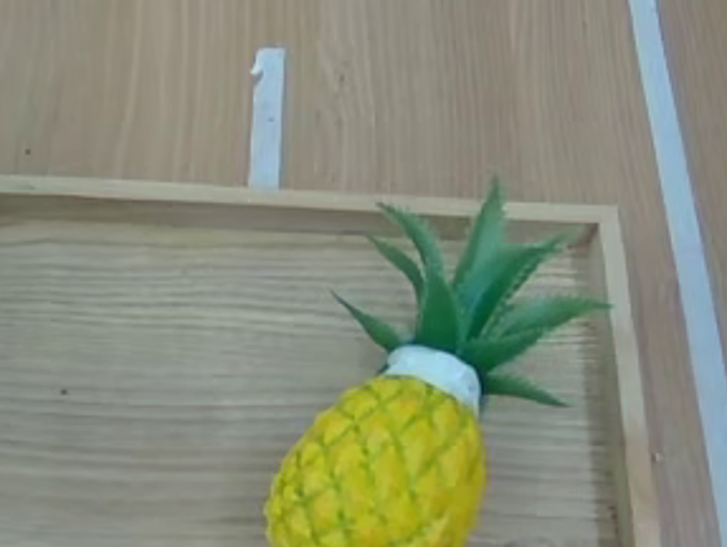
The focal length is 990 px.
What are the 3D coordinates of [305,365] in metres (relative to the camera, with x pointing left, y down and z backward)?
(0.020, 0.032, -0.344)

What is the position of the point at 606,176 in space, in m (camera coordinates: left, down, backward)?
(-0.097, -0.038, -0.410)

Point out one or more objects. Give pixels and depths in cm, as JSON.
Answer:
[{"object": "pineapple", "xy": [376, 490], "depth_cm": 26.0}]

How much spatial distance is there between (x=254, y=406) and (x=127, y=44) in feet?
0.600

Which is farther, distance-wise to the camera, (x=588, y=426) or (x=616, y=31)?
(x=616, y=31)

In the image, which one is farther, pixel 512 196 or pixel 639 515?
pixel 512 196

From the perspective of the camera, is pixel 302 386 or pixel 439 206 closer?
pixel 302 386

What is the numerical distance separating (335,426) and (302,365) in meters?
0.070

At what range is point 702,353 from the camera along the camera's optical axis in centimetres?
36.8

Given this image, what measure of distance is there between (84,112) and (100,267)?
0.082 m

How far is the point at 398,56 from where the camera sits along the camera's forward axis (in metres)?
0.437

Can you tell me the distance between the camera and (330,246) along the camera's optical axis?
371 mm

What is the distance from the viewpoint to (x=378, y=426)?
0.890 feet

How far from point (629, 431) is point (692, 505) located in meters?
0.040

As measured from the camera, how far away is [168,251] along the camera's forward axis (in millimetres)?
364

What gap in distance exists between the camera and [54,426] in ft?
1.061

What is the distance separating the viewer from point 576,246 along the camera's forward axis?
379 millimetres

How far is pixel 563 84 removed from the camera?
43.5cm
